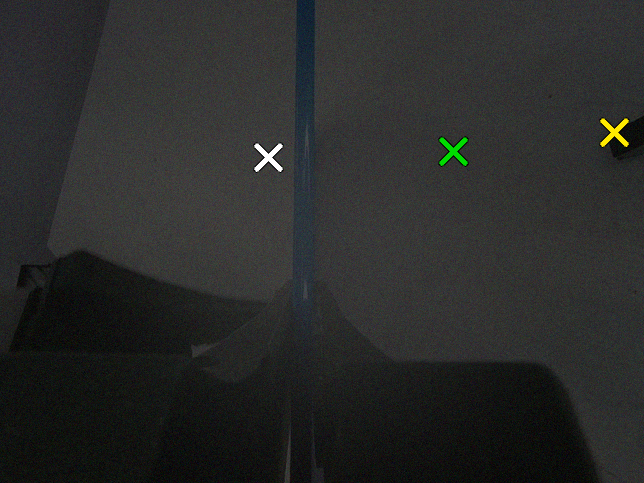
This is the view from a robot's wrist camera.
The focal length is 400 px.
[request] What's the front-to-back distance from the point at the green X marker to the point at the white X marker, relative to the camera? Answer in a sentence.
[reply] Measured from the camera, the point at the white X marker sits behind the point at the green X marker by 4 inches.
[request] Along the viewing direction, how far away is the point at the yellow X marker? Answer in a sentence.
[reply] The z-distance from the camera to the point at the yellow X marker is 8 inches.
